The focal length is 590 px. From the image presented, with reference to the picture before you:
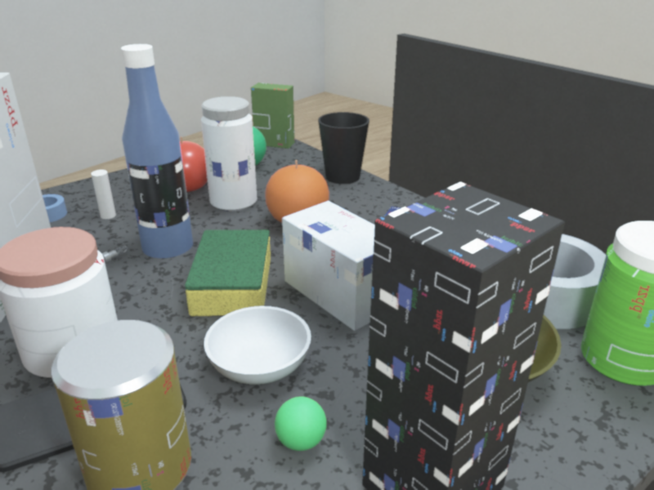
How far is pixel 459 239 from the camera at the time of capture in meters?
0.290

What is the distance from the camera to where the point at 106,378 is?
0.352 meters

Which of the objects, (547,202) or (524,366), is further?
(547,202)

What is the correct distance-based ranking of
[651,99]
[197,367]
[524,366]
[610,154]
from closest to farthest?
1. [524,366]
2. [197,367]
3. [651,99]
4. [610,154]

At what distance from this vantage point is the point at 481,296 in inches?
10.79

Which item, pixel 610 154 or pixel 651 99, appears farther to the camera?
pixel 610 154

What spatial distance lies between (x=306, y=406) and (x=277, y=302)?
190mm

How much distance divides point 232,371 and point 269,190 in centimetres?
29.9

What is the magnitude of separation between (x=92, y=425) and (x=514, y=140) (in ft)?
2.895

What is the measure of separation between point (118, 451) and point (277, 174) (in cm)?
42.2

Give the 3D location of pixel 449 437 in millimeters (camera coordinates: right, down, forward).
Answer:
(67, 106, 323)

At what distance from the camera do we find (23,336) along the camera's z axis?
1.586 feet

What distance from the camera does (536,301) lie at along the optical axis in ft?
1.061

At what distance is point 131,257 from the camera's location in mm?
683

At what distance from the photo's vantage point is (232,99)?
75.2 cm

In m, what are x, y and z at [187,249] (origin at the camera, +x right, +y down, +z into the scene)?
(-0.165, 0.005, 0.696)

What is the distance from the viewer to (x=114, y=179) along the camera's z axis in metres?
0.878

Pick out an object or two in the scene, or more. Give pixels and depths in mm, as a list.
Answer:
- ball [300,424]: 421 mm
- bottle [154,161]: 623 mm
- cup [343,145]: 825 mm
- bolt [114,254]: 675 mm
